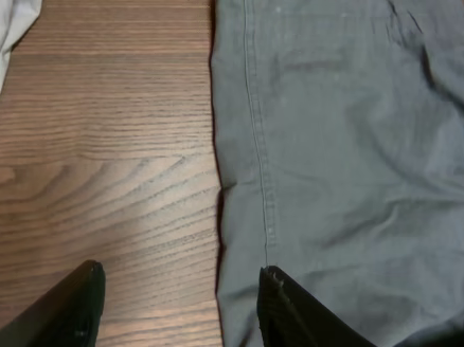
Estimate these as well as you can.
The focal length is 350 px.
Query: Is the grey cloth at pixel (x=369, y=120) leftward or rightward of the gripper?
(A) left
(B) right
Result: (B) right
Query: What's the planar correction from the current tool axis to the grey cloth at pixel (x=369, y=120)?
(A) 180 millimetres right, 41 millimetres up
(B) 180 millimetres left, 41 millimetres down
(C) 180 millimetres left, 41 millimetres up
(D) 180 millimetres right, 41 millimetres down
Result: (D) 180 millimetres right, 41 millimetres down
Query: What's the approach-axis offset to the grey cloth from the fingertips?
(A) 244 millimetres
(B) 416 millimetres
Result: (A) 244 millimetres
